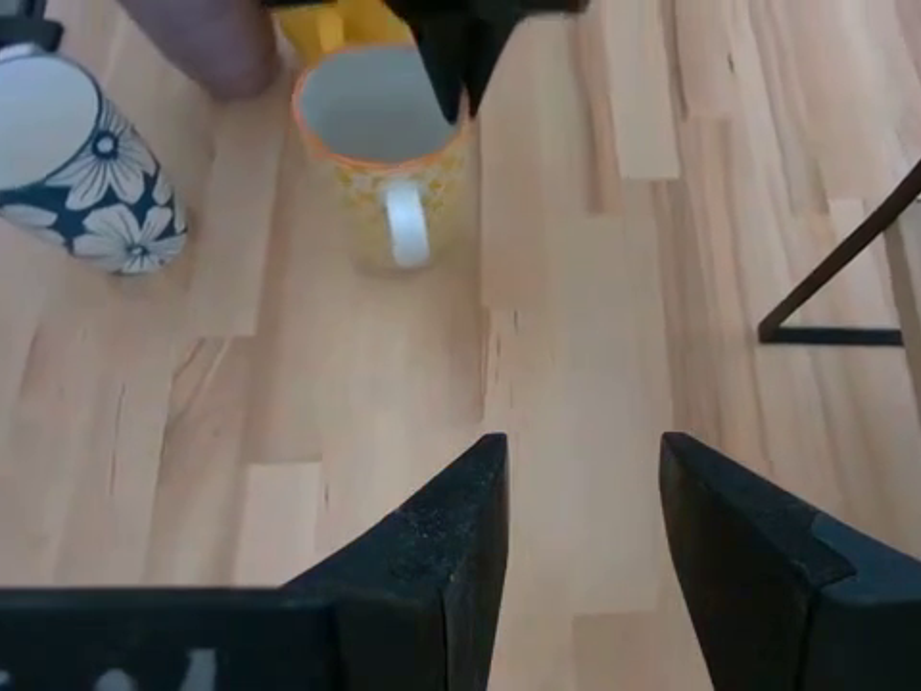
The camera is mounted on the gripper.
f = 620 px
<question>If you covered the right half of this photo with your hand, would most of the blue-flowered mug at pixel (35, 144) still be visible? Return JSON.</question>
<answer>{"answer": "yes"}</answer>
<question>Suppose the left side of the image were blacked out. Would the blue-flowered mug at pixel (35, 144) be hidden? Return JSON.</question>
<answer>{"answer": "yes"}</answer>
